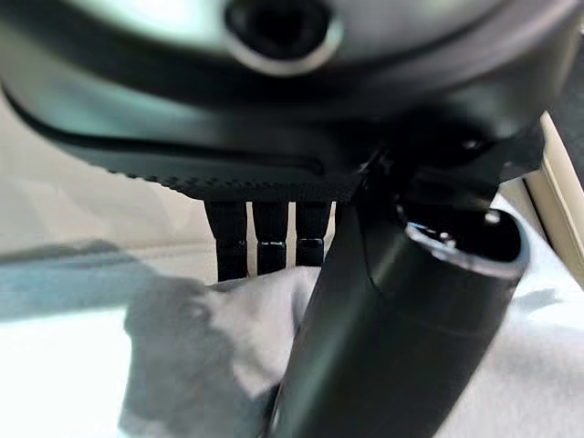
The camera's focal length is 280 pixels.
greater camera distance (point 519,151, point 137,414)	point 137,414
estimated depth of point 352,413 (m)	0.076
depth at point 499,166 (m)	0.060
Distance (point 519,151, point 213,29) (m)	0.067
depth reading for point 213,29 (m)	0.041
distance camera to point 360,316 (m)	0.066
